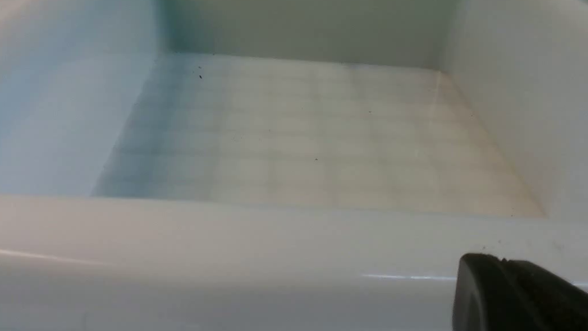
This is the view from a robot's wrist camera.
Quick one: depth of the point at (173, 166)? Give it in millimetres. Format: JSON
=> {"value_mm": 395}
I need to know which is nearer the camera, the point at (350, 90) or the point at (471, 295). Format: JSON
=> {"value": "point at (471, 295)"}
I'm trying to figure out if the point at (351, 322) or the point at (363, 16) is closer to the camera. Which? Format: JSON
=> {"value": "point at (351, 322)"}
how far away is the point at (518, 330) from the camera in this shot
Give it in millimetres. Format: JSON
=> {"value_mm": 84}
